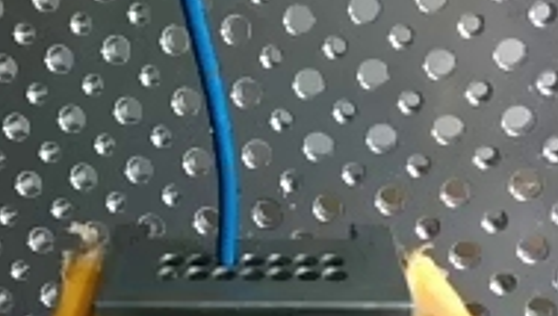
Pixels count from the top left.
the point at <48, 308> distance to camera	307 mm
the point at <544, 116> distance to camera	267 mm
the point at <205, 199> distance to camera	290 mm
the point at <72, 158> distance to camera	294 mm
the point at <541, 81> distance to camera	267 mm
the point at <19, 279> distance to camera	307 mm
